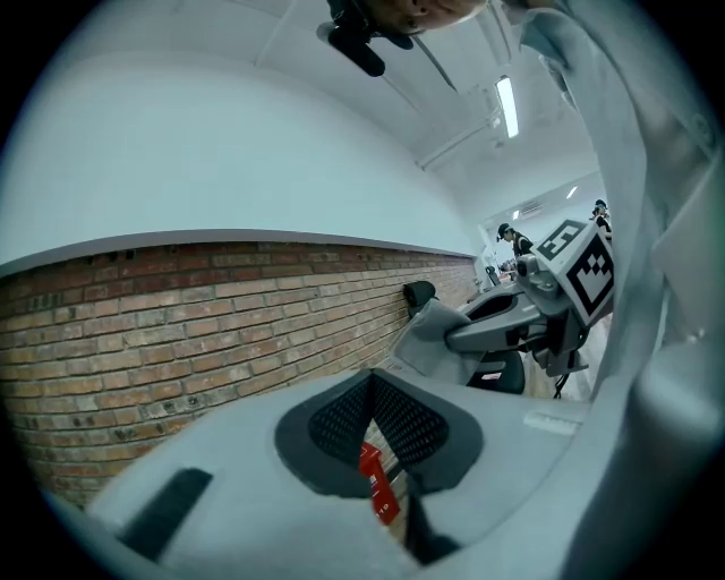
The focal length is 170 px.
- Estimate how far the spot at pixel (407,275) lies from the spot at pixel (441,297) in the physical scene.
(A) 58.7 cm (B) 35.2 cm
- (A)
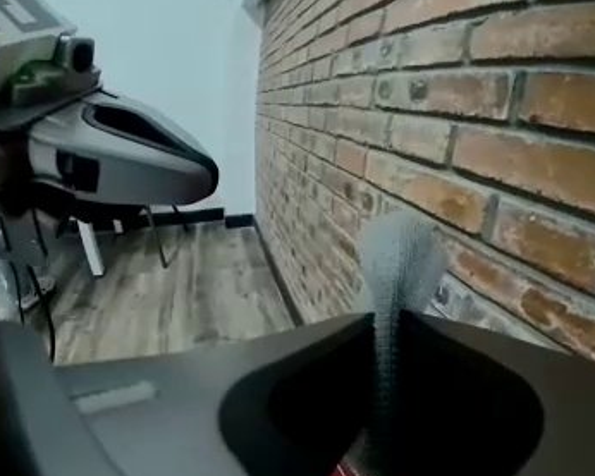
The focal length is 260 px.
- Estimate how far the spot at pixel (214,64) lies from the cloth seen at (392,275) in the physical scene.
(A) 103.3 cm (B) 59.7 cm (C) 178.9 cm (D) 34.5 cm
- (C)
